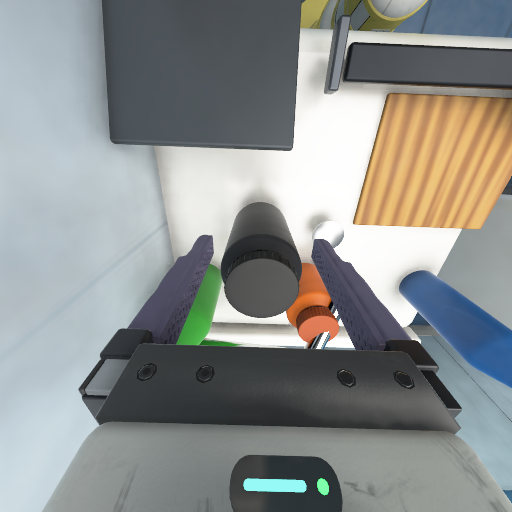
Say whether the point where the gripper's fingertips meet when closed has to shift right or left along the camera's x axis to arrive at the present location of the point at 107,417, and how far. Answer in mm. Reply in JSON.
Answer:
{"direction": "left", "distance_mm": 38}

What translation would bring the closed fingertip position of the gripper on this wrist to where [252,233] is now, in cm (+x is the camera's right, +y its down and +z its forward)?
(-0.9, -1.5, 4.6)

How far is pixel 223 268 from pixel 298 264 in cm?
8.1

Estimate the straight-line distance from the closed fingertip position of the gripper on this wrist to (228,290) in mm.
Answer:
62

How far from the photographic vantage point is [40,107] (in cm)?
14.3

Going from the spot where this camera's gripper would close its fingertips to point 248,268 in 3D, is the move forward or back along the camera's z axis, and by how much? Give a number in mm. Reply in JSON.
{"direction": "forward", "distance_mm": 21}

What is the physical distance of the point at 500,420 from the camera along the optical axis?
42.31 inches

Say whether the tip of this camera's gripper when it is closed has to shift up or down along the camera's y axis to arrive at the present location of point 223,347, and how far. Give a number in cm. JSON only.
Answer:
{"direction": "down", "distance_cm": 3.5}

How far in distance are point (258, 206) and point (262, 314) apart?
0.16m

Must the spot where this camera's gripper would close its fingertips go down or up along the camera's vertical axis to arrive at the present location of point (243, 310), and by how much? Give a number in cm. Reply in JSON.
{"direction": "down", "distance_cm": 6.5}

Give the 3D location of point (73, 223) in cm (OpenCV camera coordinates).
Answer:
(-15.3, -2.7, 17.2)

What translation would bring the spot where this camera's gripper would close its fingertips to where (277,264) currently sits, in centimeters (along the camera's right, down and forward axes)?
(1.4, 1.6, 1.8)

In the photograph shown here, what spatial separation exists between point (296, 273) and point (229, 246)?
0.248ft

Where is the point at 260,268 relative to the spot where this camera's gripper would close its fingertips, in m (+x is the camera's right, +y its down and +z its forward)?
(-0.002, 0.020, 0.021)

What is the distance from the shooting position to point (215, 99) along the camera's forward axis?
0.21 meters

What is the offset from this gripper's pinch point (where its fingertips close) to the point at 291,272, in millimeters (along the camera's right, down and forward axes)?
(27, 23, 22)

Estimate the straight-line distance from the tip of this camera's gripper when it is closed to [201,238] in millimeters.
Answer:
49

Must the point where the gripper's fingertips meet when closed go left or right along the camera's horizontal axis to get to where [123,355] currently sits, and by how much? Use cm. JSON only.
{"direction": "left", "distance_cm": 4.8}

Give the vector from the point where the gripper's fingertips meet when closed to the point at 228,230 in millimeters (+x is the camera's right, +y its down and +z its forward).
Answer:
(-55, -37, 195)

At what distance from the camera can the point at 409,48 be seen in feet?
0.74
